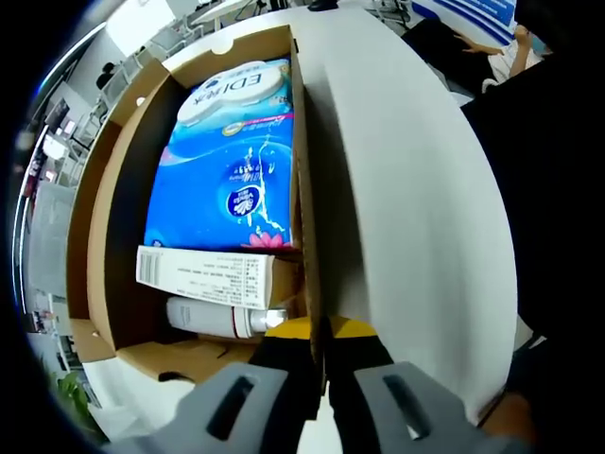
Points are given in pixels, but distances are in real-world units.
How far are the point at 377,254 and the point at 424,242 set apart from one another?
0.144 feet

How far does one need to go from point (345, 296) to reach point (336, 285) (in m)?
0.012

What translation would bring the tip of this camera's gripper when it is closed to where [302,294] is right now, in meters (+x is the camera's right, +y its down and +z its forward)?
(-0.008, -0.001, 0.025)

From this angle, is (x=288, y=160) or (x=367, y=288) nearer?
(x=288, y=160)

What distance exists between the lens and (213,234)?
0.107 meters

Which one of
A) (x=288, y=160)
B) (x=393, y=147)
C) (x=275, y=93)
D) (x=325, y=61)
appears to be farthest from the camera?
(x=325, y=61)

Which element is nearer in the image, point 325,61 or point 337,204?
point 337,204

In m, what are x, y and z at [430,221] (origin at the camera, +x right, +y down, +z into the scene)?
(0.100, -0.008, 0.153)

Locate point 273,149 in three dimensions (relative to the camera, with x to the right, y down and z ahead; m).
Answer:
(-0.025, -0.049, 0.113)

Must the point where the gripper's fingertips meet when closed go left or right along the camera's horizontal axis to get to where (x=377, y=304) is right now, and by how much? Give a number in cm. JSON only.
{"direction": "right", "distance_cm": 5.2}

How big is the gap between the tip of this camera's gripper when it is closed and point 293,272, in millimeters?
29

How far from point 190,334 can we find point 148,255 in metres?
0.087

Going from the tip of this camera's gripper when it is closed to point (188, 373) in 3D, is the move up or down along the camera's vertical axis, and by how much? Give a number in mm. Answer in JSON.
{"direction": "down", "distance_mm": 32}

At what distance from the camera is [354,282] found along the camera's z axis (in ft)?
0.496

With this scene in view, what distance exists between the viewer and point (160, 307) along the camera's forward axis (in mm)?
127

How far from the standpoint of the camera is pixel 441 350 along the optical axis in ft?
0.416

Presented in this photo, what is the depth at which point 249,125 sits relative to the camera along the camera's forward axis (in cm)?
12.2

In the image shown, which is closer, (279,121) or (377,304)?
(279,121)

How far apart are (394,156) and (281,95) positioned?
0.381 feet

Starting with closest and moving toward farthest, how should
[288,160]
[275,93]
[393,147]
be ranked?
[288,160] → [275,93] → [393,147]

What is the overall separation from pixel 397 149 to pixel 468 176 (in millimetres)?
83

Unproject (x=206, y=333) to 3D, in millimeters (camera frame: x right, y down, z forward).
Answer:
(-84, 79, 122)

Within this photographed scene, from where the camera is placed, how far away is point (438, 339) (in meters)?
0.130

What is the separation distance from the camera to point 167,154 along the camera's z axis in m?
0.132

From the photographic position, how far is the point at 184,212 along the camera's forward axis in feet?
0.372

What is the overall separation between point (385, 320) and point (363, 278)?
0.130 ft

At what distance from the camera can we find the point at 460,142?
0.165m
